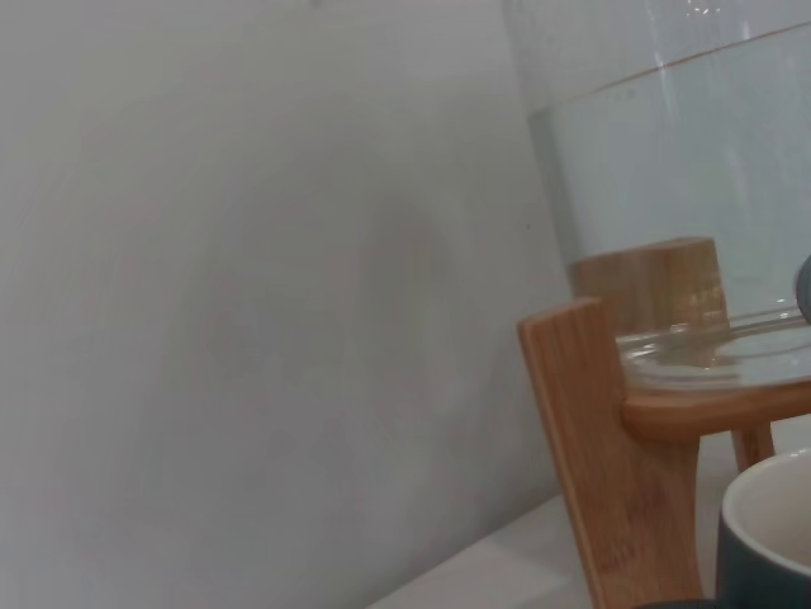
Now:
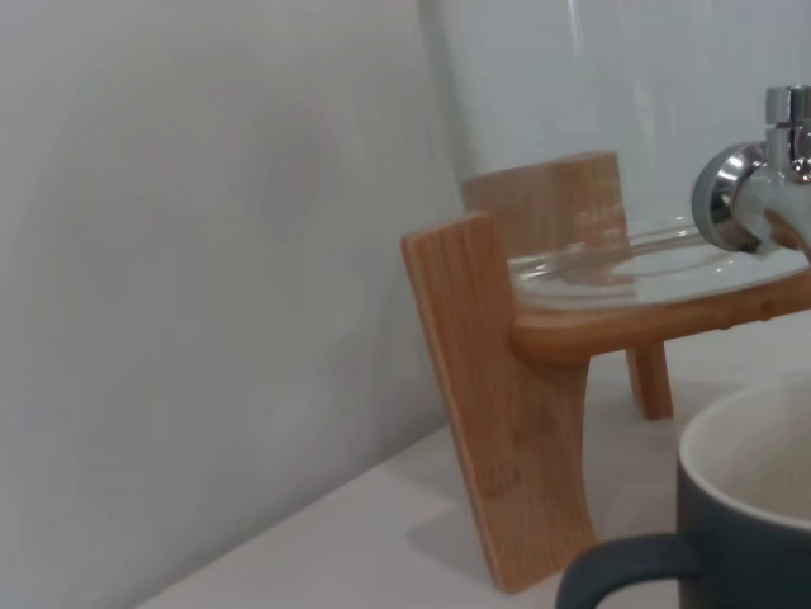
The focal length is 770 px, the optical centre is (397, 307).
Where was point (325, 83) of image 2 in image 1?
[434, 179]
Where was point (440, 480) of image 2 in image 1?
[549, 554]
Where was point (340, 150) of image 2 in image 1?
[448, 239]
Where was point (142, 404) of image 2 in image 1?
[273, 474]
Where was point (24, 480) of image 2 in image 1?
[172, 543]
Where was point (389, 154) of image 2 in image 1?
[493, 240]
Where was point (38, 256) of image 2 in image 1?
[191, 341]
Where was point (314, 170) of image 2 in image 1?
[425, 258]
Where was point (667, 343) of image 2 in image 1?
[773, 424]
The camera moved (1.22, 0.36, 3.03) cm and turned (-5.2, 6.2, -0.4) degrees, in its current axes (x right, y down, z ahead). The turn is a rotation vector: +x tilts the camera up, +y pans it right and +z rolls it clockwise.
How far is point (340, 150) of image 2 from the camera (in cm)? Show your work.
In image 1: (448, 239)
Lens distortion: small
Corrected for the turn = (448, 239) rotated by (5.2, -6.2, 0.4) degrees = (365, 168)
Disparity in x = 365 − 340 = 25 px
Pixels from centre = 365 − 397 = -32 px
Depth = (focal length × move right − pixels from centre × move ahead) / disparity = (770 × 1.22 − (-32) × 3.03) / 25 = (939.4 − (-96.96)) / 25 = 1036.36 / 25 = 41.5 cm
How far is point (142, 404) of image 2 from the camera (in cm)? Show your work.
In image 1: (273, 474)
Lens distortion: small
Corrected for the turn = (273, 474) rotated by (5.2, -6.2, 0.4) degrees = (187, 404)
Disparity in x = 187 − 142 = 45 px
Pixels from centre = 187 − 397 = -210 px
Depth = (focal length × move right − pixels from centre × move ahead) / disparity = (770 × 1.22 − (-210) × 3.03) / 45 = (939.4 − (-636.3)) / 45 = 1575.7 / 45 = 35.0 cm
